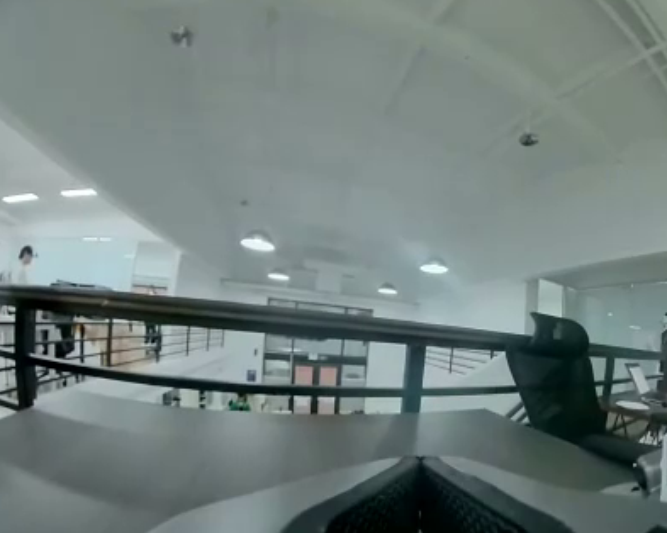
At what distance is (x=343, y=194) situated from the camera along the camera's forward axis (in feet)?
16.057

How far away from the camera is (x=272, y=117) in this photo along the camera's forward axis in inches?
135.93

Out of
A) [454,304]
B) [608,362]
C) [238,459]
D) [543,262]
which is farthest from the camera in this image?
[454,304]

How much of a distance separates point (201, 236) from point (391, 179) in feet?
12.361

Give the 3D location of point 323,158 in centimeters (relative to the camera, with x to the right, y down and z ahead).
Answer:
(-20.3, -166.2, 410.5)

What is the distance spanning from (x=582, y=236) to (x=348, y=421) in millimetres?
4000

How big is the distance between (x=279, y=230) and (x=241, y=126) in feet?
7.452

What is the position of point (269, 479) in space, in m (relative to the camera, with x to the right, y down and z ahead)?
(-0.114, 0.290, 0.298)

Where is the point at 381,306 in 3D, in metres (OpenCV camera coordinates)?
(1.152, 0.973, 6.291)

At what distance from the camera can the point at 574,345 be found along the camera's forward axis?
67.9 centimetres

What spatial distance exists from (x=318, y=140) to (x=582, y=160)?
12.171 feet

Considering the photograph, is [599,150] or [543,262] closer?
[599,150]

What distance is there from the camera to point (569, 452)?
0.930 feet

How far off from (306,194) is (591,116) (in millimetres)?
4500

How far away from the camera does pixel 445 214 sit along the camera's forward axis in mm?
4856

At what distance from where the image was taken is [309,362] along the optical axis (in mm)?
7162

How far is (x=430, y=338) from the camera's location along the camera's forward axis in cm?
76.1

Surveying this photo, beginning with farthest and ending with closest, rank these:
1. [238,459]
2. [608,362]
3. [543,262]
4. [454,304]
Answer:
[454,304], [543,262], [608,362], [238,459]

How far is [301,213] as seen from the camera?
17.539 ft

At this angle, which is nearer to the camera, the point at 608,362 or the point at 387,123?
the point at 608,362

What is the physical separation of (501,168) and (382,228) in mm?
2801

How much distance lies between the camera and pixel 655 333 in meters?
2.040

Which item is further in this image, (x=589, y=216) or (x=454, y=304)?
(x=454, y=304)
